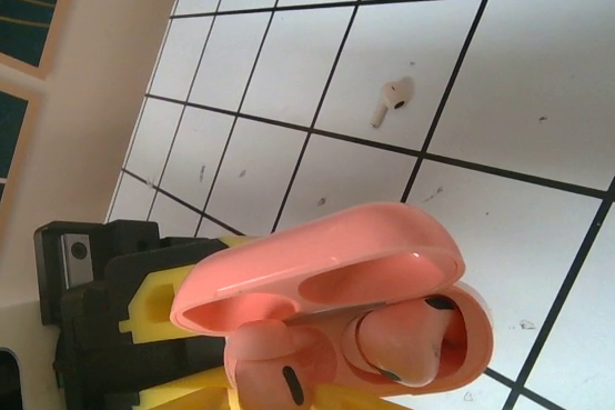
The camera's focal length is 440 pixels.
toward the salmon-pink charging case at pixel (322, 288), the camera-relative depth direction for the beige earbud at pixel (396, 91): closer
Compared with the jaws, the tile at pixel (530, 108) is further to the right in the image.
Gripper direction (vertical, image) to get away from the beige earbud at pixel (396, 91): down.
depth from camera, the salmon-pink charging case at pixel (322, 288) vs the tile at pixel (530, 108): closer
The gripper backs away from the salmon-pink charging case at pixel (322, 288) by moving to the left.
